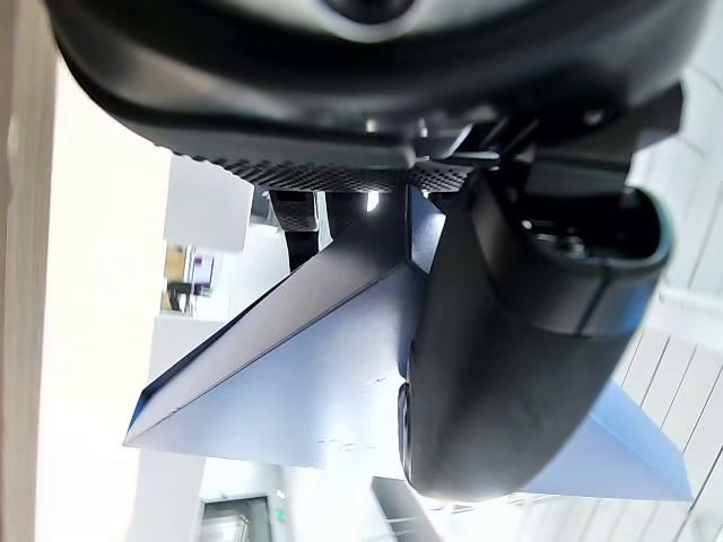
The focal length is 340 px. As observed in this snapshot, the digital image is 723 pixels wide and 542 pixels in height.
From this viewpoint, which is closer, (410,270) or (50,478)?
(410,270)

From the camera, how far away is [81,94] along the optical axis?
155 millimetres

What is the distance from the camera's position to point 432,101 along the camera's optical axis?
1.94 inches

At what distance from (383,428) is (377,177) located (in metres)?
0.104

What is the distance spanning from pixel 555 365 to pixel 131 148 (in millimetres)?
314

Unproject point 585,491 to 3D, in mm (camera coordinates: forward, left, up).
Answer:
(176, -110, -107)

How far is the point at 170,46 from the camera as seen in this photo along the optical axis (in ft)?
0.150

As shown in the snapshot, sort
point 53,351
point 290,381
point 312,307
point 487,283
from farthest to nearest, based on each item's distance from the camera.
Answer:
point 53,351
point 290,381
point 312,307
point 487,283

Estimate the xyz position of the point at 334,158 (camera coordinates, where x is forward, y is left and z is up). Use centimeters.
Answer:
(6.4, 0.8, 2.5)

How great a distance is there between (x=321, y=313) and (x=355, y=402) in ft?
0.172

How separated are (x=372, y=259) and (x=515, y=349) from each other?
50 mm

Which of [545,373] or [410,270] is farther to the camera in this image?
[410,270]

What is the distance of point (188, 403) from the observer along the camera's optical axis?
0.143m

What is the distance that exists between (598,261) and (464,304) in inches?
0.78

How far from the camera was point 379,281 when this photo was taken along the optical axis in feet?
0.283

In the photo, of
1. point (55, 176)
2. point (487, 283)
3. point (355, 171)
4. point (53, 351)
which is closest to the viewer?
point (487, 283)

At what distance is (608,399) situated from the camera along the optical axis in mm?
141

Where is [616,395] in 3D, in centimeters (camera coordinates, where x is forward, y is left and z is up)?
(14.7, -10.5, -4.7)

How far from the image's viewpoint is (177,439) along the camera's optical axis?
0.157m

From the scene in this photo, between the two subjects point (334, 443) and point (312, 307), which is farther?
point (334, 443)

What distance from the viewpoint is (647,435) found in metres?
0.161

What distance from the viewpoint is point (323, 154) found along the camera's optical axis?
0.063m

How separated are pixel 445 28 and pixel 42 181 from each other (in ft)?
0.608
